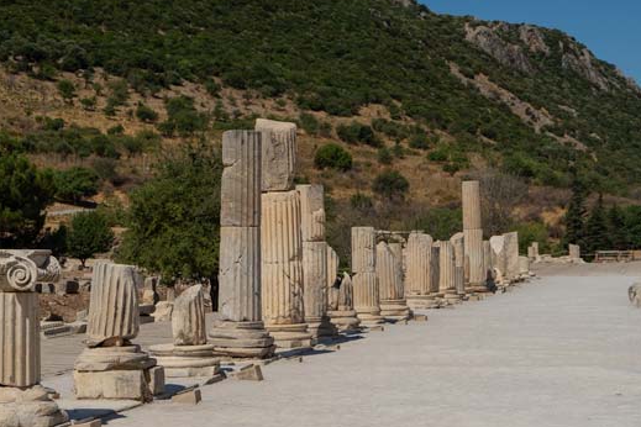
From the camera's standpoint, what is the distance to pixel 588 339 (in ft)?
71.2

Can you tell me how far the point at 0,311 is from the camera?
11.2 metres

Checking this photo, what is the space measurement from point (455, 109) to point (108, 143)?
97.2 feet

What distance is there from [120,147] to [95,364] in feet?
133

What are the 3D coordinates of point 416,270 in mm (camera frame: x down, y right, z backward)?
(1414, 2370, -33044)

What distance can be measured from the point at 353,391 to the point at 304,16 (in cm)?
6599

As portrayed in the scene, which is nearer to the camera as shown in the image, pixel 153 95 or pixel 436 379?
pixel 436 379

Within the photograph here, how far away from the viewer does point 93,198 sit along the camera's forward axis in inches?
1924

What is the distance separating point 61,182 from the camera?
47085 mm

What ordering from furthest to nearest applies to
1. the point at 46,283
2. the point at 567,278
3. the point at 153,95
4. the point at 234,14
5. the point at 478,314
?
the point at 234,14, the point at 153,95, the point at 567,278, the point at 478,314, the point at 46,283

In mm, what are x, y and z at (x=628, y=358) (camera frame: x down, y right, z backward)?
(1970, 4177, -18461)

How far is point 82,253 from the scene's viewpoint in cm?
4174

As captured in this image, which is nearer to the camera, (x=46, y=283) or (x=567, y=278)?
(x=46, y=283)

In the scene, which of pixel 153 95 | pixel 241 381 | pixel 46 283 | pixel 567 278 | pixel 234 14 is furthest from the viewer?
pixel 234 14

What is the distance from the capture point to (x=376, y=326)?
2622 cm

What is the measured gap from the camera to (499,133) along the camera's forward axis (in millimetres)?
77547

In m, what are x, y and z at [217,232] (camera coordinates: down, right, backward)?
(0.47, -2.52, -32.33)

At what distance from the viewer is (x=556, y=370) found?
1699 centimetres

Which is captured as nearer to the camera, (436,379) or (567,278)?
(436,379)

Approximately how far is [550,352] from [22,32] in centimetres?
4639

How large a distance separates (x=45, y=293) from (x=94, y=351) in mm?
19467

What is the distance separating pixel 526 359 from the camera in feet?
60.9

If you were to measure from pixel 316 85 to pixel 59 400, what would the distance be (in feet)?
184
